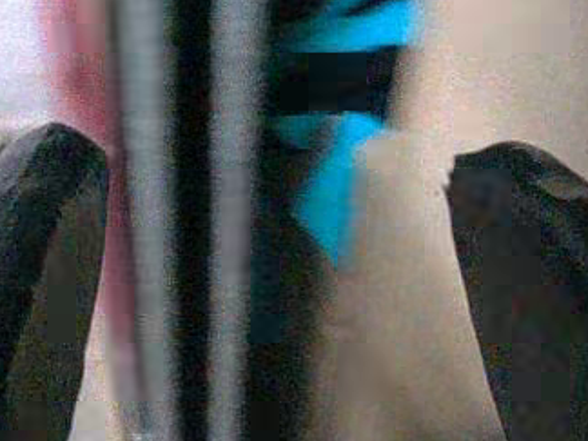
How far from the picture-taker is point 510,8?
0.367 metres

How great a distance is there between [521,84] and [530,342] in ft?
1.120

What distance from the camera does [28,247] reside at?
2.70 inches

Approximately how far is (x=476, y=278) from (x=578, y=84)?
0.349m

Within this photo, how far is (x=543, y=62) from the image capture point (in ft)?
1.303

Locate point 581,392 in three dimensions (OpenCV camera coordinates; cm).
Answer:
(2.6, 1.6, 7.4)

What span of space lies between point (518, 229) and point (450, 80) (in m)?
0.313

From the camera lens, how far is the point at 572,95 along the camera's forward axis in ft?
1.376

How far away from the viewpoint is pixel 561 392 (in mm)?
78

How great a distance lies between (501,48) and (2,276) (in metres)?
0.356

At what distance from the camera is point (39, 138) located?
0.290ft

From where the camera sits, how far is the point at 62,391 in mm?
81

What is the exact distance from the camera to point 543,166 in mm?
91

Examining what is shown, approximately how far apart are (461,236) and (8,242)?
6.3 centimetres

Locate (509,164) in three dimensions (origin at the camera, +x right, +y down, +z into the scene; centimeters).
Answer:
(2.6, -0.7, 9.3)

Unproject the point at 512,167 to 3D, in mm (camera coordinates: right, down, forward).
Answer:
(26, -6, 91)

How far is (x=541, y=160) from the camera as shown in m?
0.093
